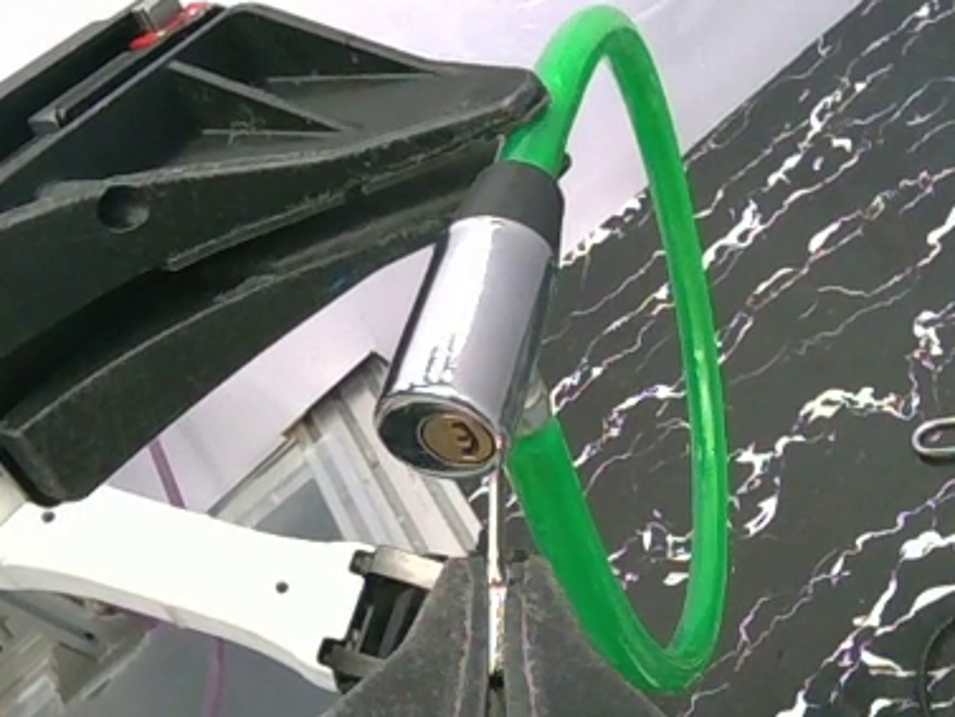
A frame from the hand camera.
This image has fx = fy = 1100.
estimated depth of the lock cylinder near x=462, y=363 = 6 inches
